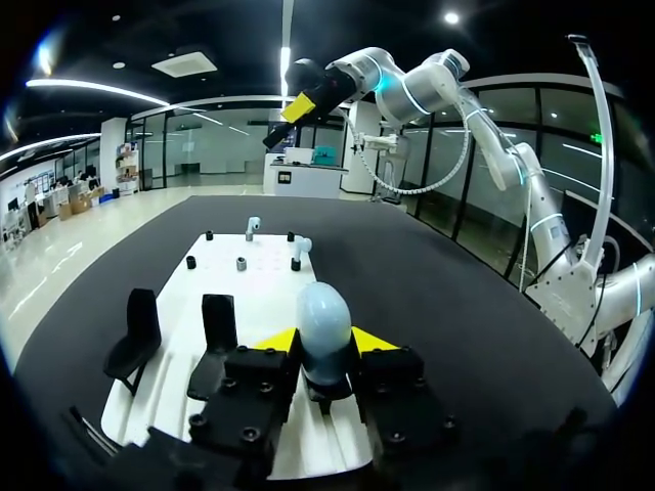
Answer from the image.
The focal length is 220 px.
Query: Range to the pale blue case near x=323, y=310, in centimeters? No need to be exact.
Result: About 10 cm.
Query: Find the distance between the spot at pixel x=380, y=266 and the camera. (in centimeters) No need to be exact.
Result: About 28 cm.
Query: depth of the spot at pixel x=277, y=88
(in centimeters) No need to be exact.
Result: About 350 cm.
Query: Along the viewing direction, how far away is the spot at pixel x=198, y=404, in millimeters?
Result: About 83 mm.
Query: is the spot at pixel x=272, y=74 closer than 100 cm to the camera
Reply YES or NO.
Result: NO.
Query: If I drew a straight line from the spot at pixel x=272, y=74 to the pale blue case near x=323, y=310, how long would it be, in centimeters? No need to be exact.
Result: About 458 cm.
